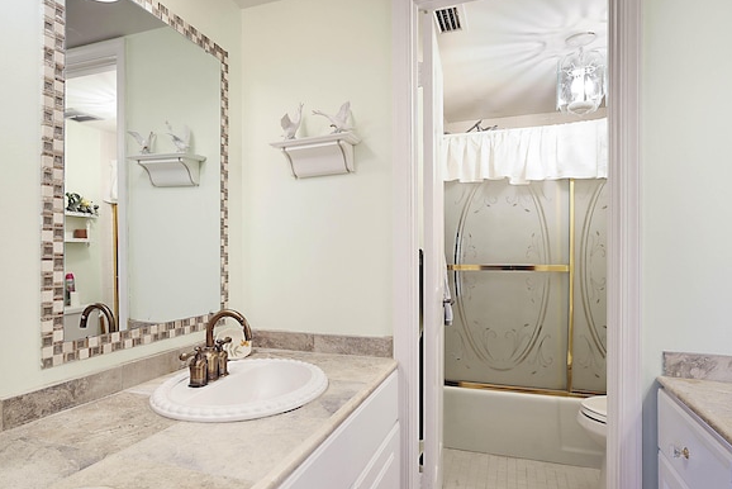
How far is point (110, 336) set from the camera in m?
1.19

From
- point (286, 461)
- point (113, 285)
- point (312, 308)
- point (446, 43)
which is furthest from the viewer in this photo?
point (446, 43)

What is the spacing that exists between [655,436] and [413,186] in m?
1.13

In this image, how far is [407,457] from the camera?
1603 millimetres

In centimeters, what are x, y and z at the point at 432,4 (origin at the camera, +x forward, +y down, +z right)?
(164, -90, 25)

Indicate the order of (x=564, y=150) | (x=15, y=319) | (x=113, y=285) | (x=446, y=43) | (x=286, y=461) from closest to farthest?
(x=286, y=461)
(x=15, y=319)
(x=113, y=285)
(x=446, y=43)
(x=564, y=150)

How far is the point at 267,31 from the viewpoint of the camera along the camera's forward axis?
1.81 metres

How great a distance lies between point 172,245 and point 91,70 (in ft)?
1.87

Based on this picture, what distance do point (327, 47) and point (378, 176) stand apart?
57 cm

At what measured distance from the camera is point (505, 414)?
2724 millimetres

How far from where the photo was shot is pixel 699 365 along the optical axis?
1.33m

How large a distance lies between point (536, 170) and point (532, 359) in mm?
1299

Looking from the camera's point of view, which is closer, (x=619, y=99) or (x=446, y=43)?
(x=619, y=99)

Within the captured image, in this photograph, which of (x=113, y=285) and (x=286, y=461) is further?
(x=113, y=285)

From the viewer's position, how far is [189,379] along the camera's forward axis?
124 cm

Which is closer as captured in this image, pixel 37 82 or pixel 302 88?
pixel 37 82

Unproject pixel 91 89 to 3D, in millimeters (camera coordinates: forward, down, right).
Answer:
(1150, -424, -751)

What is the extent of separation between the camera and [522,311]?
9.95ft

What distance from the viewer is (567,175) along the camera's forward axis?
287cm

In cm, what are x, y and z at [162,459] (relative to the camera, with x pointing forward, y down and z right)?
(78, 41, -38)

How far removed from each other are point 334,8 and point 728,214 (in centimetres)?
154

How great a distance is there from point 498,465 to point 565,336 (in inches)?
38.8

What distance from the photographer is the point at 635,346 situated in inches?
53.8
